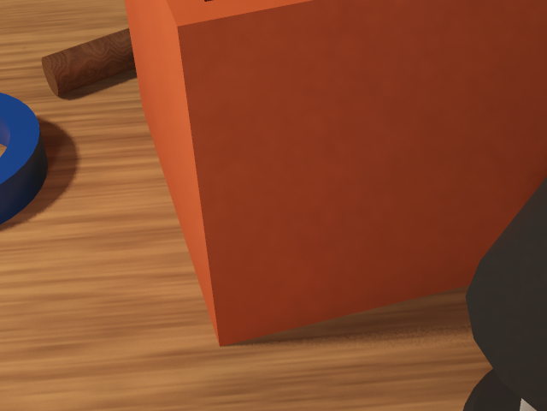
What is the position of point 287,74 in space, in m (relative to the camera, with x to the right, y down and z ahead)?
(0.005, -0.050, 0.404)

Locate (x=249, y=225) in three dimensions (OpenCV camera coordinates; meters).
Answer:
(-0.010, 0.008, 0.447)

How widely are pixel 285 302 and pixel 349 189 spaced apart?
0.217 feet

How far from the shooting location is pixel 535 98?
446 mm

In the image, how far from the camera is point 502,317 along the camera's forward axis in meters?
0.33

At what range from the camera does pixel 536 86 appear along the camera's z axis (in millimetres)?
442

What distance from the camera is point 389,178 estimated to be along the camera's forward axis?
45.2cm

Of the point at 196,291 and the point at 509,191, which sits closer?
the point at 509,191

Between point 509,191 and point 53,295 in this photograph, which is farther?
point 53,295

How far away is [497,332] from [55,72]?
0.38m

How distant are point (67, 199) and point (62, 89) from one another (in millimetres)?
94

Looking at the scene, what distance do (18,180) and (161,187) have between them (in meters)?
0.08

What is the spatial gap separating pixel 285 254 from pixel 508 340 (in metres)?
0.15

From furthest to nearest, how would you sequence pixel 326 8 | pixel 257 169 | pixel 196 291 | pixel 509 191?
pixel 196 291
pixel 509 191
pixel 257 169
pixel 326 8

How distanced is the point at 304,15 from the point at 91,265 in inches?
8.04

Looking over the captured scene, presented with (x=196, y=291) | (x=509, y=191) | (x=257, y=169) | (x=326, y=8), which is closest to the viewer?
(x=326, y=8)

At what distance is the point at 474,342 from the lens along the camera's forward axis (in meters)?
0.48

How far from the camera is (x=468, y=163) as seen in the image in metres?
0.46

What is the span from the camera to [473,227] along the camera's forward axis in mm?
485

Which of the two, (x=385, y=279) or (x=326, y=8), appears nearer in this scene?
(x=326, y=8)

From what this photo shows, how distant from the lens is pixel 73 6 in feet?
2.41

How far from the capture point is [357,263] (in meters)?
0.48

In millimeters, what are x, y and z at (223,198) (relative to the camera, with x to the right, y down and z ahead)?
(-20, -3, 433)
